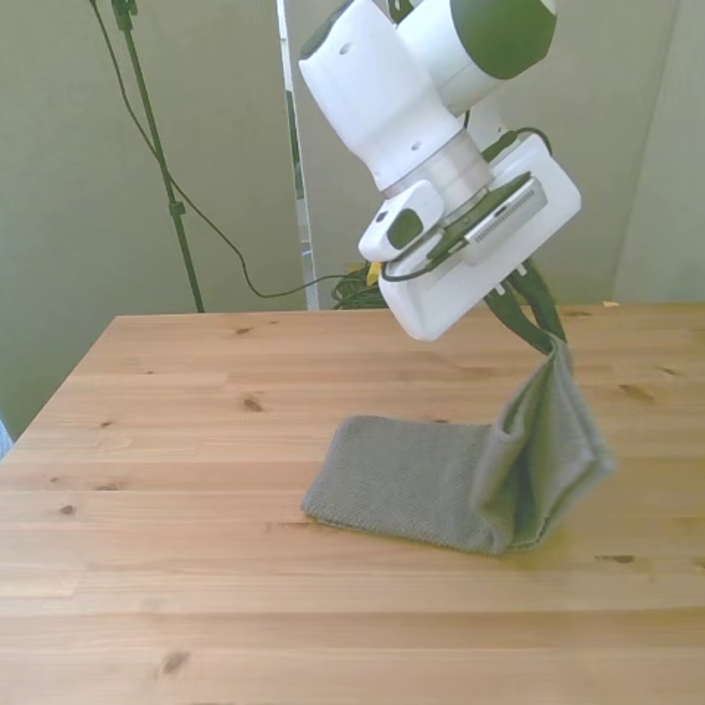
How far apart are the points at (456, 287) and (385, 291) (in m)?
0.063
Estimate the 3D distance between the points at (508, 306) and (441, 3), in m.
0.254
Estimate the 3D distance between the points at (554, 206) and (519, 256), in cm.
5.3
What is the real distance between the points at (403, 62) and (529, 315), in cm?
24.0
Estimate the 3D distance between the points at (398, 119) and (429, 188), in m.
0.057
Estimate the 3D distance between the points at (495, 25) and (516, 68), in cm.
4.5
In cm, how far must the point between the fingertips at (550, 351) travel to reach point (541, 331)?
3.0
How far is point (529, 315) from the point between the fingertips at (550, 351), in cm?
4.9
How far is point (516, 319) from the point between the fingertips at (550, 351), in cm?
5.5
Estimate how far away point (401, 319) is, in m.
0.494
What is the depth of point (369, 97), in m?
0.437
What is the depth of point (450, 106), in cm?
51.0
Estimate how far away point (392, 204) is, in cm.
47.4
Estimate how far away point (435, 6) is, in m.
0.466
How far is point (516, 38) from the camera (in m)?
0.447
